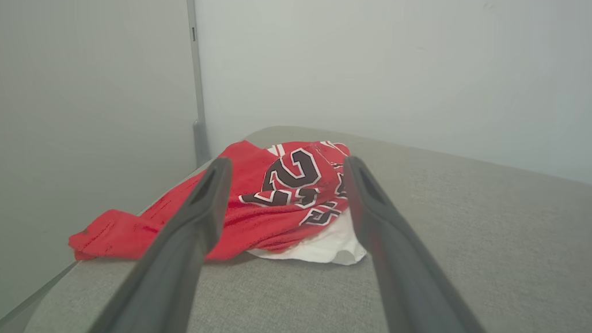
Estimate the true distance between the garment at (276,201) and pixel (318,298). Round it. Reply in plain English.
About 10 centimeters.
For this photo, is pixel (318,332) or the garment at (276,201) closer to the camera? Reply in plain English.
Pixel (318,332) is closer.
What's the distance from my viewpoint to pixel (462,72)? Round it. Reply in plain English.
58 centimeters or so.
What distance is pixel (280,231) from the camera at? Round it. Reply in plain English.
28 centimeters, roughly.
how far pixel (318,332) from pixel (413,51)
Round it. Reply in plain English.
About 58 centimeters apart.
Check which of pixel (413,51) and pixel (174,135) is farther from the camera. Reply in plain English.
It's pixel (174,135).
In three-dimensional space, how far apart are pixel (462,72) and pixel (174,135)? Round it. Reply in plain English.
It's about 76 centimeters.
